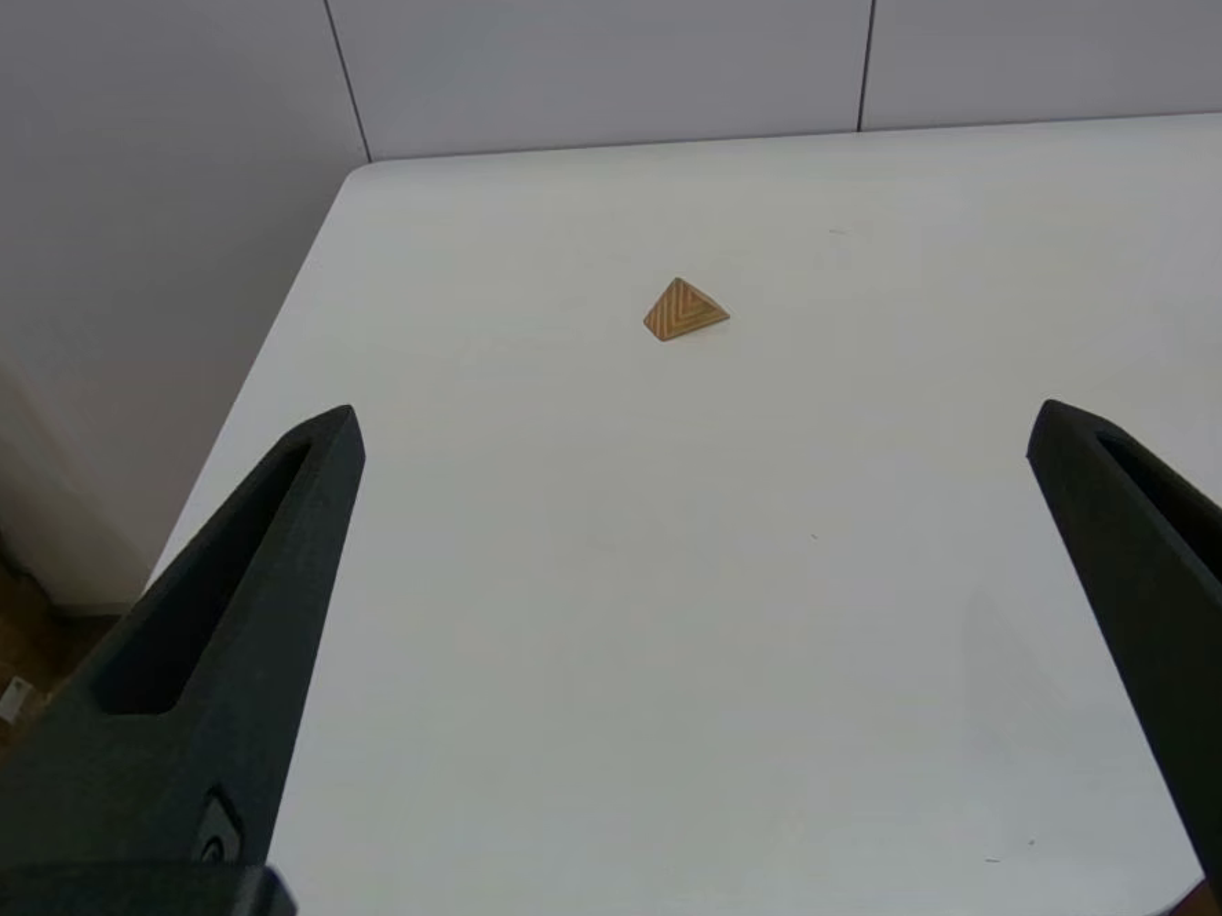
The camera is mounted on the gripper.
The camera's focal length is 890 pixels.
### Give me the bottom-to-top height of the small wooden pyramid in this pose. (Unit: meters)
0.02

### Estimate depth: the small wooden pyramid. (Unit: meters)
0.52

